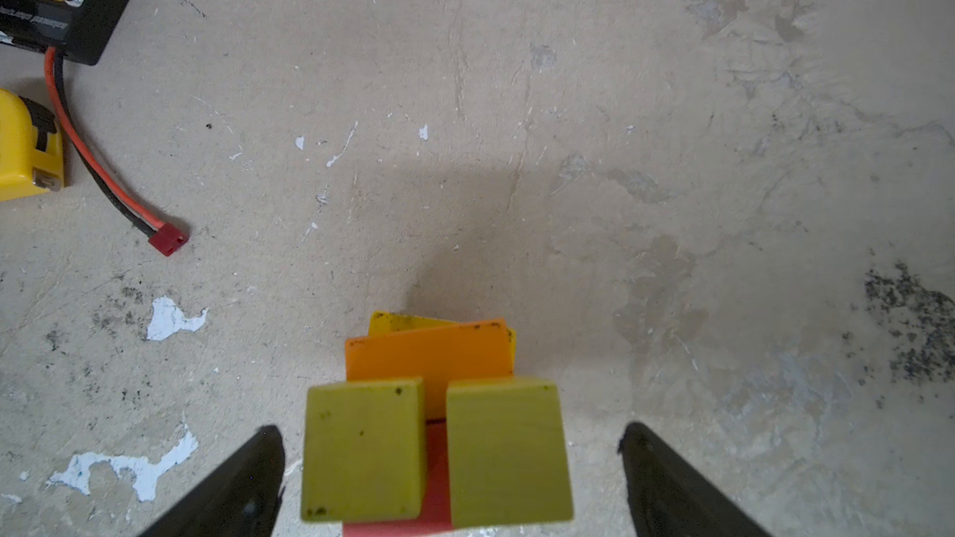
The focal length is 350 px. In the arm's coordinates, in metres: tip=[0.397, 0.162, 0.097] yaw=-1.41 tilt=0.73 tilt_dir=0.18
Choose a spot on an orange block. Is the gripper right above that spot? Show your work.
Orange block: at (427, 357)
Spot straight below the gripper: (446, 447)
Offset right in the picture ~ -0.007 m
Offset up in the picture ~ 0.020 m
Picture right, in the arm's axes = (cos(yaw), sin(yaw)) = (cos(-1.41), sin(-1.41)) = (0.160, -0.987)
Picture up, in the arm's axes = (-sin(yaw), cos(yaw)) = (0.987, 0.160)
Move = offset right * picture right + offset up * picture up = -0.007 * (0.160, -0.987) + 0.020 * (0.987, 0.160) = (0.019, 0.010) m
Goal = tip + move = (0.397, 0.162) + (0.019, 0.010) = (0.416, 0.172) m
Length of the move = sqrt(0.019**2 + 0.010**2) = 0.021 m
Lined up (within 0.02 m)? 0.021 >= 0.02, so no
